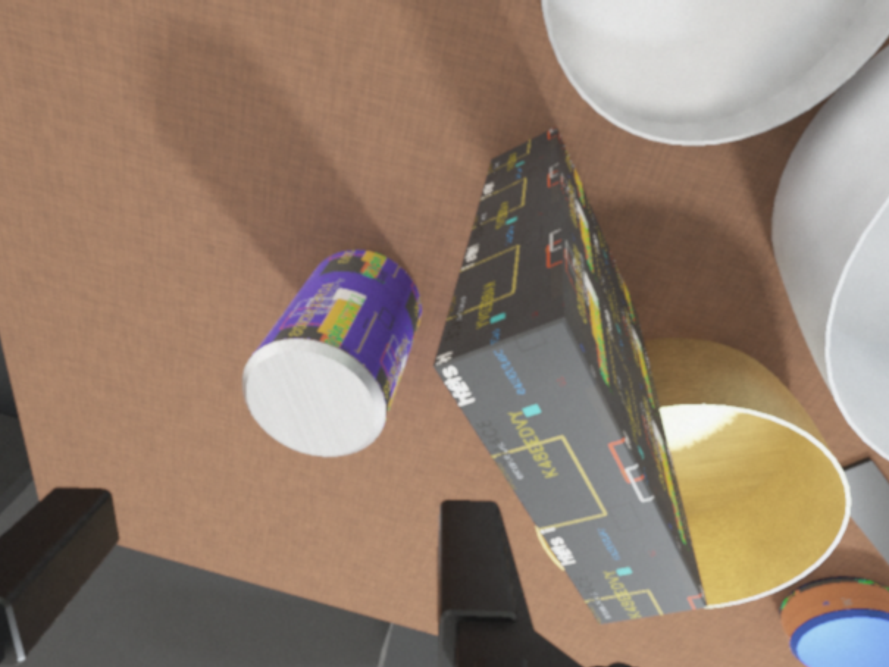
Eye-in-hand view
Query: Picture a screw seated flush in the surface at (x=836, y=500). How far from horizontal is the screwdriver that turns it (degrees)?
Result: 0
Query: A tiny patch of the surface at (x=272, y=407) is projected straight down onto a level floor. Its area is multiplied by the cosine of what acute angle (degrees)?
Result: 0
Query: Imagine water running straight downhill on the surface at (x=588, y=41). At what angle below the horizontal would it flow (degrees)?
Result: 0
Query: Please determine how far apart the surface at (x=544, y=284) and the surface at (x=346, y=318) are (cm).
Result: 15
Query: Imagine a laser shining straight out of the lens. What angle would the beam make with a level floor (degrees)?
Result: 57
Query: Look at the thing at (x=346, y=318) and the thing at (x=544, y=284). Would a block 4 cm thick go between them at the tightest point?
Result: Yes
